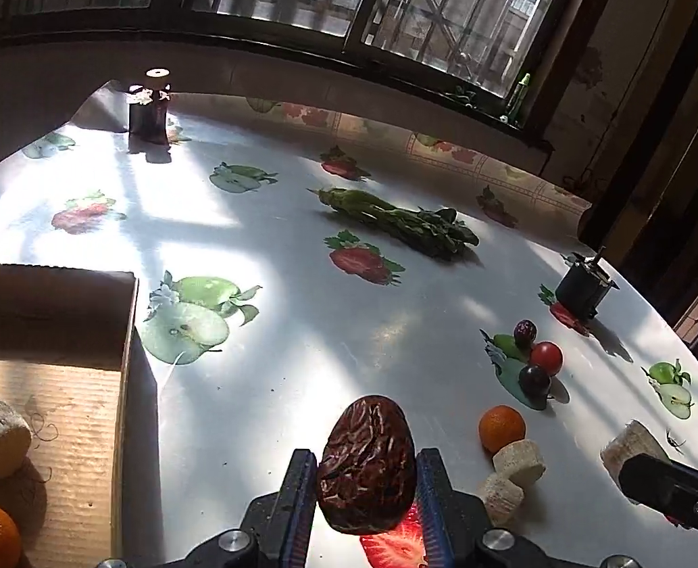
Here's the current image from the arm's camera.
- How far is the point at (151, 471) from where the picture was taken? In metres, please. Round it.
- 0.17 m
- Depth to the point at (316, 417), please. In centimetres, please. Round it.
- 23 cm
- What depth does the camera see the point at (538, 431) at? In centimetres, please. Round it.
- 27 cm
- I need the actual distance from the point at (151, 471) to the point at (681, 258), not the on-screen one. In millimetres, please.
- 1728 mm
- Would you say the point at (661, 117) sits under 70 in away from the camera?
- Yes
